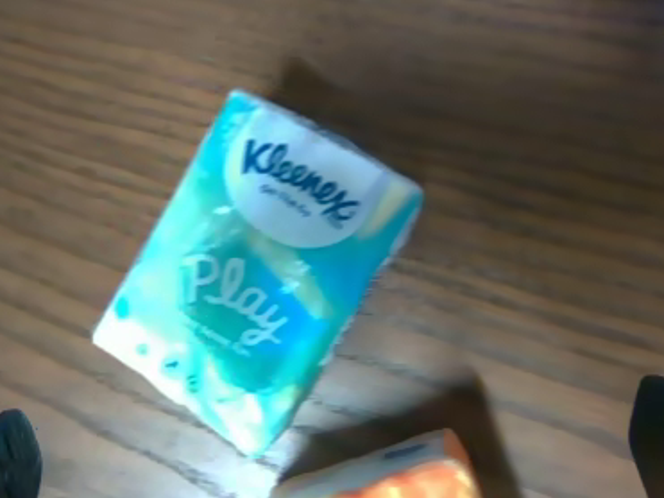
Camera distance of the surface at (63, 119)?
0.172 meters
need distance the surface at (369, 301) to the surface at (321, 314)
0.029 meters
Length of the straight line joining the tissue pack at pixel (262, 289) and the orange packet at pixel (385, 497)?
0.054 meters
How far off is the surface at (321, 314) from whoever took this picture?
0.131 meters
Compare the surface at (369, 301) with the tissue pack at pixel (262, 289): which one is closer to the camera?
the tissue pack at pixel (262, 289)
